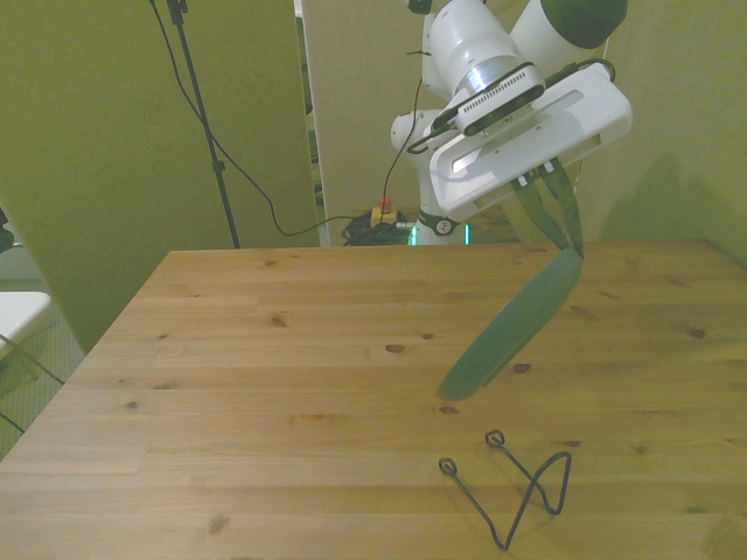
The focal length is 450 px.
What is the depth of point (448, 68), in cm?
50.3
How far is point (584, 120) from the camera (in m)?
0.422
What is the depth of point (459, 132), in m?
0.482
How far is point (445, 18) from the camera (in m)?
0.511
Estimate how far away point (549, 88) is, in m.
0.449
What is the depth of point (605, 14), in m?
0.453
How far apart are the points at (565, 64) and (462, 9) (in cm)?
13.0
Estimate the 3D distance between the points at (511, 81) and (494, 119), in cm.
4.0
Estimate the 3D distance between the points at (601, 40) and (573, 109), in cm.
12.4
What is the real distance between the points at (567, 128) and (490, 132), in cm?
7.6
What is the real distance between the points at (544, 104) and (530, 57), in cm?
9.8
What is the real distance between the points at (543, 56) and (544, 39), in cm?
1.8
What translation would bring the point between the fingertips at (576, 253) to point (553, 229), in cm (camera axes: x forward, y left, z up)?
0.5, 1.8, 2.3
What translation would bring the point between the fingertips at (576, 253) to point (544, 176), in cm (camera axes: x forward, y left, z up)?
2.3, 2.0, 7.6
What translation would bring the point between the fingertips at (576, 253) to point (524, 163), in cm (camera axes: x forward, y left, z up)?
2.9, 3.7, 9.0
